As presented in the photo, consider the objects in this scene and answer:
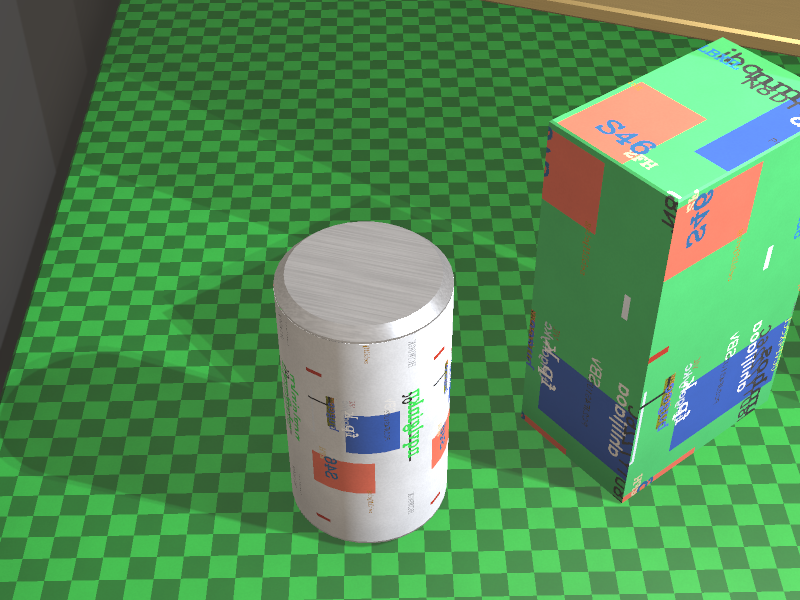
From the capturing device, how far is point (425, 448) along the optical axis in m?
0.479

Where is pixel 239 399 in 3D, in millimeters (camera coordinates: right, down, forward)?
(-74, 46, 569)

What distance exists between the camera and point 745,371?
53.2 centimetres

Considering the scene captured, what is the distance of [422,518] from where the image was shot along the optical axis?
507mm

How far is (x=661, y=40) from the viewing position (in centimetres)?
80.6

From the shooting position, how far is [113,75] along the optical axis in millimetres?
776

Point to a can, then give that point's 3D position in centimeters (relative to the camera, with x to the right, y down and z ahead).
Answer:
(366, 377), at (-1.2, 2.8, 43.9)

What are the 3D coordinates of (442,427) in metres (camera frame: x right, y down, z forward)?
(0.017, 0.050, 0.485)

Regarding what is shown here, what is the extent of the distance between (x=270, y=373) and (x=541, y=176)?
0.209 m

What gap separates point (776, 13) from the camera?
80.8cm

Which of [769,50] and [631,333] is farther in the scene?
[769,50]

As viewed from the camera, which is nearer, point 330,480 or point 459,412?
point 330,480

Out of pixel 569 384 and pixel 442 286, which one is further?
pixel 569 384

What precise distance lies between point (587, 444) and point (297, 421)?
0.427ft

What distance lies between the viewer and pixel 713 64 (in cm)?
48.0

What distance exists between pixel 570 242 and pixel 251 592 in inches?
7.35

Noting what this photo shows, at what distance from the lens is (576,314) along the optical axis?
1.610 feet

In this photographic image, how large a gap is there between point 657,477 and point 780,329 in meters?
0.083
